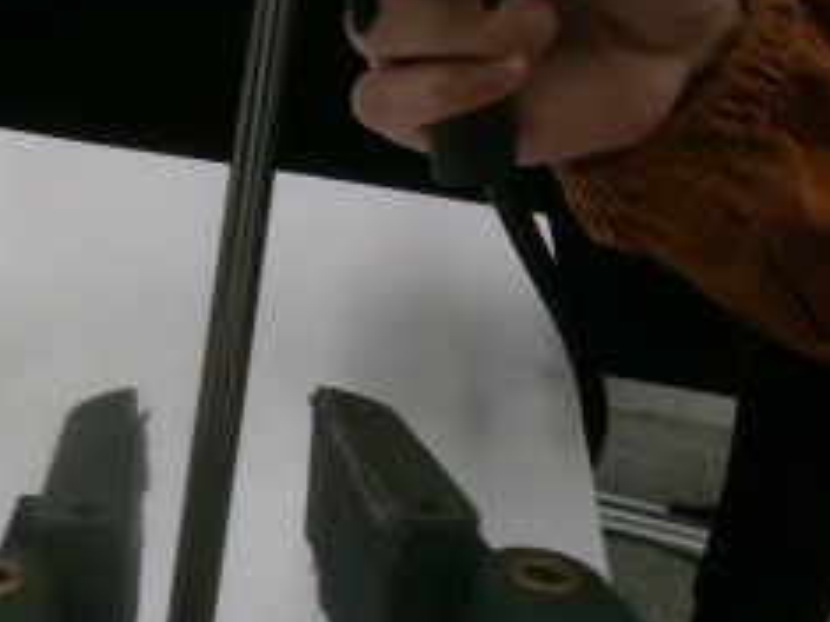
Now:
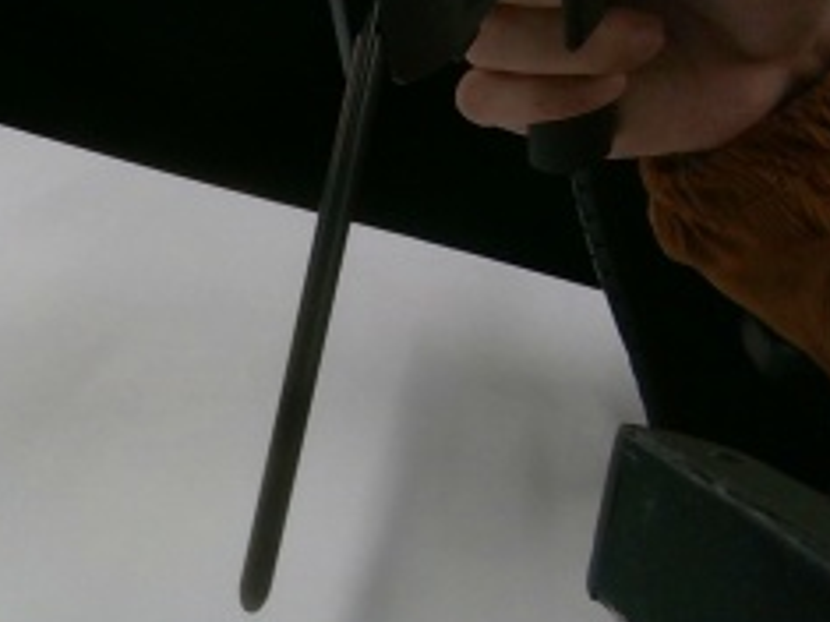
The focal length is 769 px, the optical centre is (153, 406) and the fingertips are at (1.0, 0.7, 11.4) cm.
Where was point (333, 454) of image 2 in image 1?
[278, 420]
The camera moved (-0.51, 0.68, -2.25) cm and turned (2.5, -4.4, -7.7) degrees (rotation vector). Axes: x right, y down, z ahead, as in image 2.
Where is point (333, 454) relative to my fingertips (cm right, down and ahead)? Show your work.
In image 1: (278, 420)
Lens distortion: small
With the camera's turn undone = (278, 420) rotated by (-2.5, 4.4, 7.7) degrees = (334, 475)
Disparity in y = 475 - 454 = 21 px
Pixels from centre = 475 - 406 = 69 px
Depth = (focal length * move down - pixels from centre * move ahead) / disparity = (769 * 0.68 - 69 * (-2.25)) / 21 = (522.92 - (-155.25)) / 21 = 678.17 / 21 = 32.3 cm
Right of the camera = (x - centre x) * depth / focal length = (333 - 153) * 32.3 / 769 = 7.6 cm
Down from the camera = (y - centre y) * depth / focal length = (454 - 406) * 32.3 / 769 = 2.0 cm
Offset = (right, down, depth) - fingertips = (7.6, 2.0, 32.3) - (1.0, 0.7, 11.4) = (6.6, 1.3, 20.9) cm
Would closing now pinch that exact spot? no
